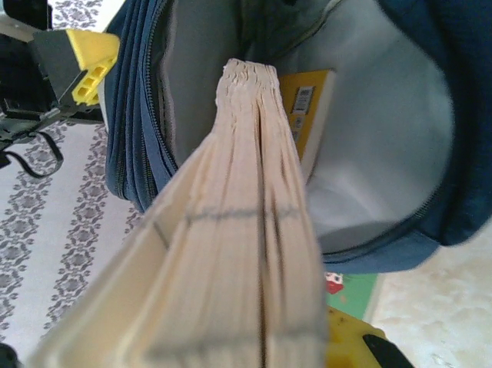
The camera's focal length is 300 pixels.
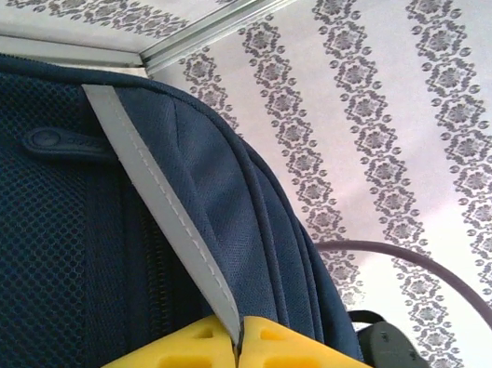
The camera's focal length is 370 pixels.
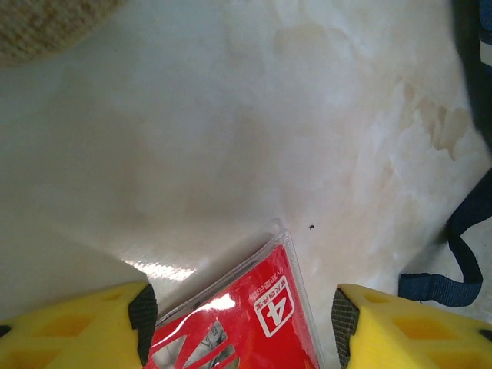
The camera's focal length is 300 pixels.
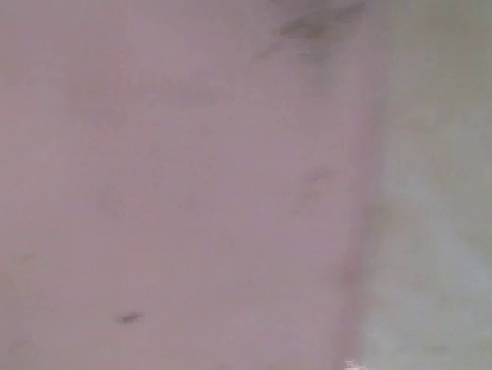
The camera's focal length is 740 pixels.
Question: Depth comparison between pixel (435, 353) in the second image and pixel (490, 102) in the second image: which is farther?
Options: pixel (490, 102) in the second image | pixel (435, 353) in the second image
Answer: pixel (435, 353) in the second image

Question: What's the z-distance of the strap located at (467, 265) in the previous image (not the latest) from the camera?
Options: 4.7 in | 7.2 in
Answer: 7.2 in

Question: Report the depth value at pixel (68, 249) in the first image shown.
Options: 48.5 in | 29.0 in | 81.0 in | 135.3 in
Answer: 29.0 in

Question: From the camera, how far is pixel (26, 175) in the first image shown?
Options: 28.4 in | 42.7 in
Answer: 28.4 in

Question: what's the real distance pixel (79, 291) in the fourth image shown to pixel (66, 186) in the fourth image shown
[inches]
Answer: 1.0 in

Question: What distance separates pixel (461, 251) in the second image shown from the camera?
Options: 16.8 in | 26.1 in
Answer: 26.1 in

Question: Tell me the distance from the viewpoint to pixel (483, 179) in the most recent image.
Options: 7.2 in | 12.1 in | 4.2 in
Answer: 7.2 in

